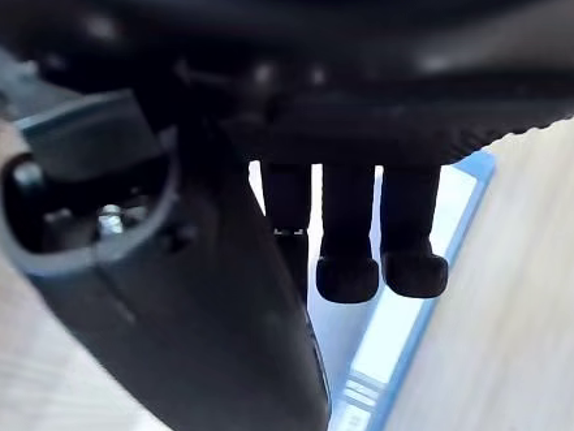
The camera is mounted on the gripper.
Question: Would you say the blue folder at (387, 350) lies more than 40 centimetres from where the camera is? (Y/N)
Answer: N

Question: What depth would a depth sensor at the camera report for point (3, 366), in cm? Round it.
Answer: 41 centimetres

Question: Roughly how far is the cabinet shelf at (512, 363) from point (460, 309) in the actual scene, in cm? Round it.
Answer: 5 centimetres

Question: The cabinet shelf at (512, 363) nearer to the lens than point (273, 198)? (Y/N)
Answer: N

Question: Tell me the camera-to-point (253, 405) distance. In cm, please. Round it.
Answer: 7 centimetres

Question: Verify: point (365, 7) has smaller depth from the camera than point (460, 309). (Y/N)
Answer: Y

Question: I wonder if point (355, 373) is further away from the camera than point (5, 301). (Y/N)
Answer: N

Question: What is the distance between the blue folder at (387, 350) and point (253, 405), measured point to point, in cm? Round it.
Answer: 13 centimetres

